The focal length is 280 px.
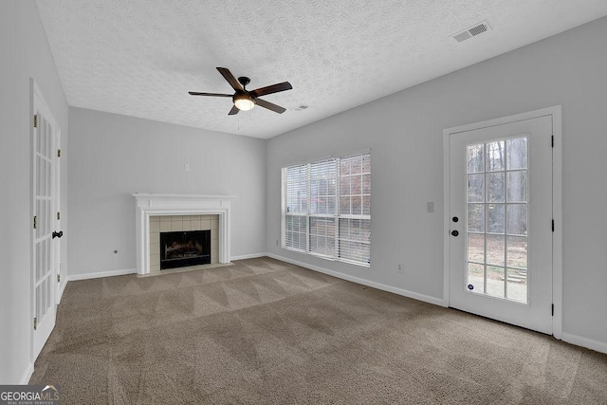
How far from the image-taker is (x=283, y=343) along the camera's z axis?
101 inches

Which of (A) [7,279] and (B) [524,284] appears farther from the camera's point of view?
(B) [524,284]

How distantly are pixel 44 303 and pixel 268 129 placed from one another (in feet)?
14.4

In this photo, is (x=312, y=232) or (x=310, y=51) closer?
(x=310, y=51)

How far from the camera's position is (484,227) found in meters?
3.11

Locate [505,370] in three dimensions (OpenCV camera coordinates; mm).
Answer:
(1521, 1267, 2150)

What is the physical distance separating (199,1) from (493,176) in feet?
10.6

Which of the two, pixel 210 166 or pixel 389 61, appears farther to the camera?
pixel 210 166

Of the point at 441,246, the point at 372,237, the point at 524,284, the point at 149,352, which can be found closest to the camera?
the point at 149,352

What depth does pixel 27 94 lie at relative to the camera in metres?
2.04

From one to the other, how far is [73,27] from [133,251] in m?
3.67

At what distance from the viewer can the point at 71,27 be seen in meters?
2.54

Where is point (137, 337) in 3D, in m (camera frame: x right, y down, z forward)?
(-1.56, 1.26, 2.67)

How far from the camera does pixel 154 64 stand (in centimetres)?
318

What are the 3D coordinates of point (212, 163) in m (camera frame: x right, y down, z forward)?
(-1.90, -0.82, 5.98)

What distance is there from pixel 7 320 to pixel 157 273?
361 centimetres

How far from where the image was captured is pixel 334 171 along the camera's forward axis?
5.01m

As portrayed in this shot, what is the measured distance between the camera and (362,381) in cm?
201

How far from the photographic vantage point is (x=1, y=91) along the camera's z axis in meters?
1.55

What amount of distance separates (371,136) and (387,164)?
55 centimetres

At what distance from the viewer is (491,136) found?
305cm

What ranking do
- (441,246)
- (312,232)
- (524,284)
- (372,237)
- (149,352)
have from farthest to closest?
1. (312,232)
2. (372,237)
3. (441,246)
4. (524,284)
5. (149,352)

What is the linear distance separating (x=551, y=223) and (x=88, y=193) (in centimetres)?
622
